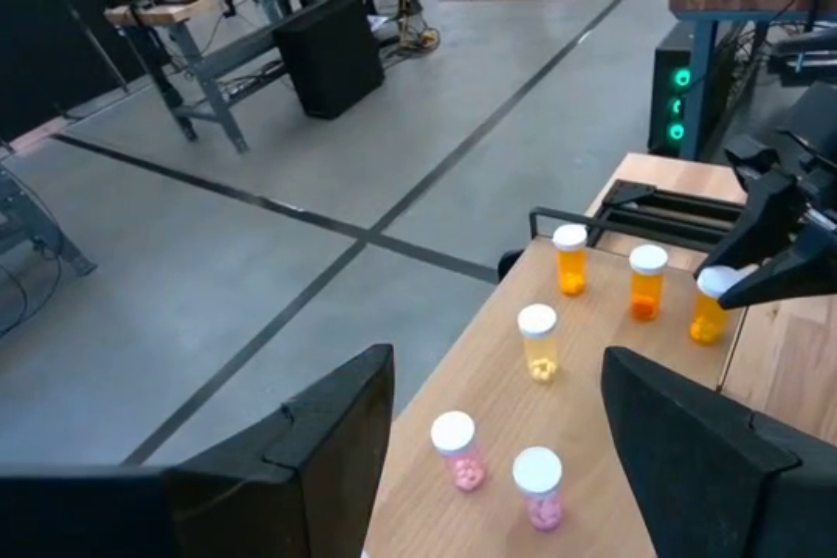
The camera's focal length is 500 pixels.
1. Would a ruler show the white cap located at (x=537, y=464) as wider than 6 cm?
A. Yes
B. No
B
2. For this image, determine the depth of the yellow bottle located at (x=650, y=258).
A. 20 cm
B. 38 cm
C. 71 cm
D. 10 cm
B
